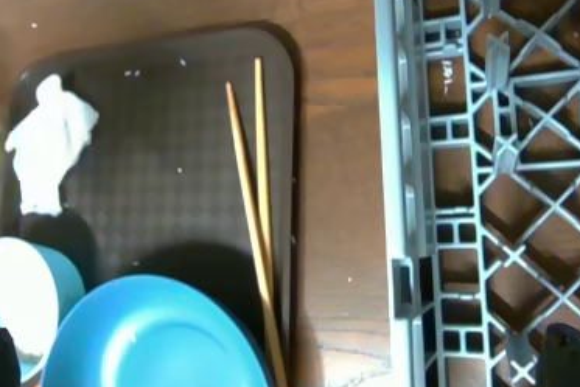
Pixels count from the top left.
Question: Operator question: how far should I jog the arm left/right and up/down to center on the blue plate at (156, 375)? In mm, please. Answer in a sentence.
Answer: Jog 103 mm to the left and 238 mm down.

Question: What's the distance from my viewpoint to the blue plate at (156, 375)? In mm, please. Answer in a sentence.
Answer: The depth is 406 mm.

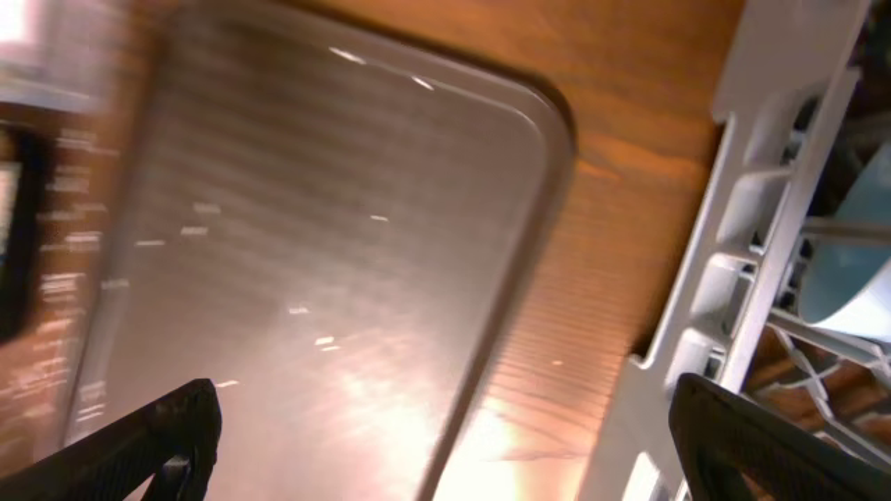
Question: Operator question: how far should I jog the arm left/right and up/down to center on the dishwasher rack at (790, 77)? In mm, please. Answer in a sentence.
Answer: Jog 156 mm to the right and 58 mm up.

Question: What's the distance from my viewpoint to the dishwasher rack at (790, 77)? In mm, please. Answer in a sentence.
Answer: The depth is 201 mm.

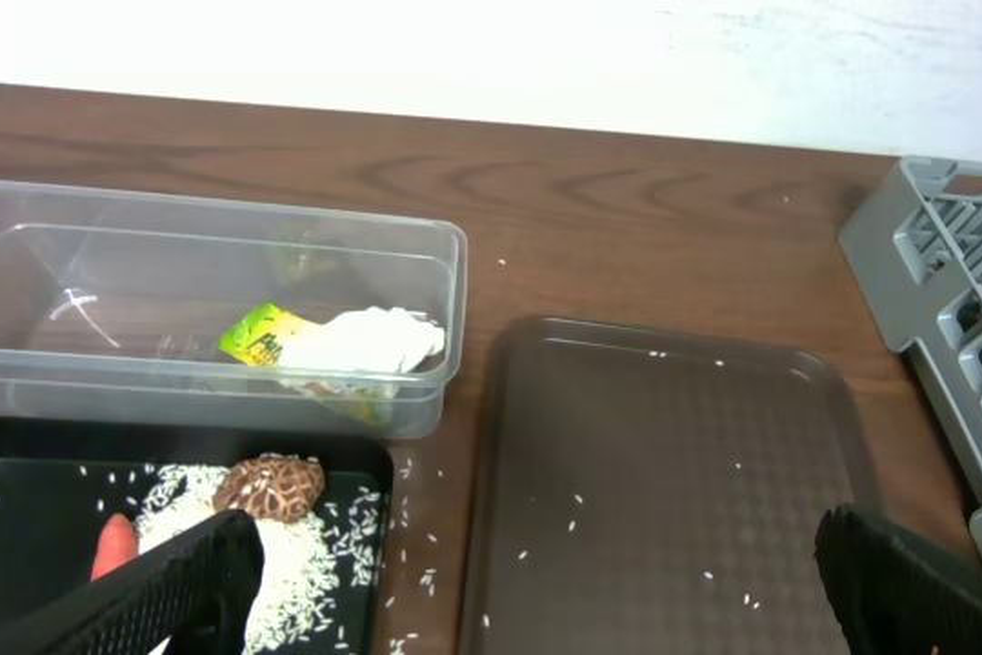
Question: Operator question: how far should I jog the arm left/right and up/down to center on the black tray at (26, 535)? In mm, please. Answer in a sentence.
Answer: Jog 303 mm to the left and 188 mm down.

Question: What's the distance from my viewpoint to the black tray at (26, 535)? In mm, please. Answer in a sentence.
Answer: The depth is 343 mm.

